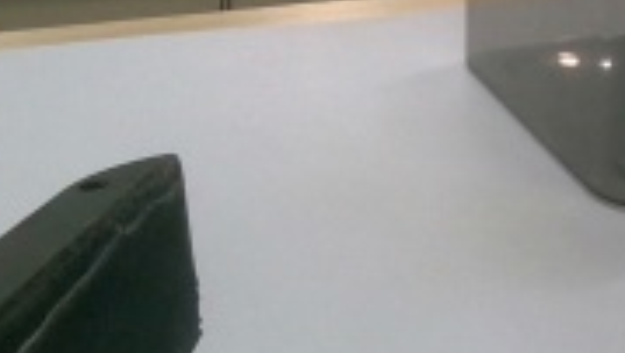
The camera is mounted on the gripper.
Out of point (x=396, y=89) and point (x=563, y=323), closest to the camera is point (x=563, y=323).
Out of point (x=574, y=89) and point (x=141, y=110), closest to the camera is point (x=574, y=89).
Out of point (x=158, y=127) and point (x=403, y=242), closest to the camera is point (x=403, y=242).
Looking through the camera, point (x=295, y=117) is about 35 cm away.
